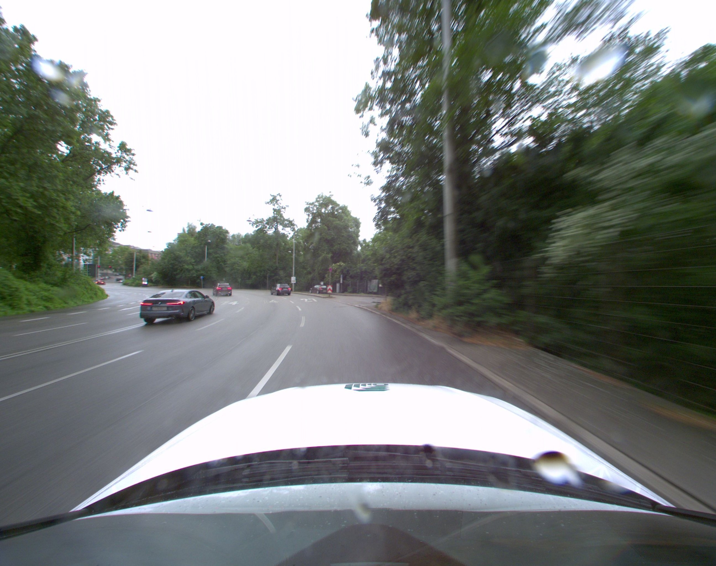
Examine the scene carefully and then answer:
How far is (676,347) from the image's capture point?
3623 mm

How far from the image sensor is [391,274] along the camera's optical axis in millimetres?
13198

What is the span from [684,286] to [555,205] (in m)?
3.80

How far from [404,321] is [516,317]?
4183mm

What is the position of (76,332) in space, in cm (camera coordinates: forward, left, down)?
(957, 1024, 181)

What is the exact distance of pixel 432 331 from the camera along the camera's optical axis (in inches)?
304

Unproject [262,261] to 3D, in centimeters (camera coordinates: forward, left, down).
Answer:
(6643, 2506, -495)

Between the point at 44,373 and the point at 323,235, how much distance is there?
44.9m

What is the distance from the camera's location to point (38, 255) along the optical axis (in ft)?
82.4

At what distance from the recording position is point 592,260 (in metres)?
4.25

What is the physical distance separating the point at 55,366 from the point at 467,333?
29.6 ft

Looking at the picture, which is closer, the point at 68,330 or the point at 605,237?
the point at 605,237

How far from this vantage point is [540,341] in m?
5.83

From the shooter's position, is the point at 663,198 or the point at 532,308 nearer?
the point at 663,198

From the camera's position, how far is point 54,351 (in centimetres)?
683

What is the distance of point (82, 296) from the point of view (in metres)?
25.4

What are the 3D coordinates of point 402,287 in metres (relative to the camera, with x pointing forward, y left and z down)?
(12.89, -1.91, 0.27)

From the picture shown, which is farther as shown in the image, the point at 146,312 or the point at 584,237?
the point at 146,312

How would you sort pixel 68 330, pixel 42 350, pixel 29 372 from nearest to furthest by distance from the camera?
pixel 29 372, pixel 42 350, pixel 68 330

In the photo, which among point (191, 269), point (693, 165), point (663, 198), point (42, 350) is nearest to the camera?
point (693, 165)

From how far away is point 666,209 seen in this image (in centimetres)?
347

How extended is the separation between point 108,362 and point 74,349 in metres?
2.61

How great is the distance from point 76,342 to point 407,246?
11865 mm
